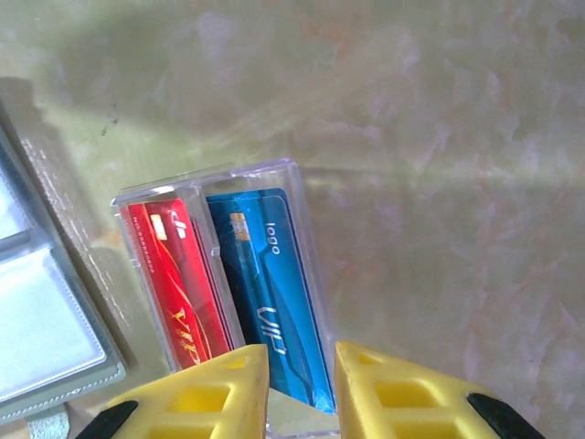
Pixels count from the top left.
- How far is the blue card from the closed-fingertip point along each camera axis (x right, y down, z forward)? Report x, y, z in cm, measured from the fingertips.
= (-1.4, -2.0, 4.0)
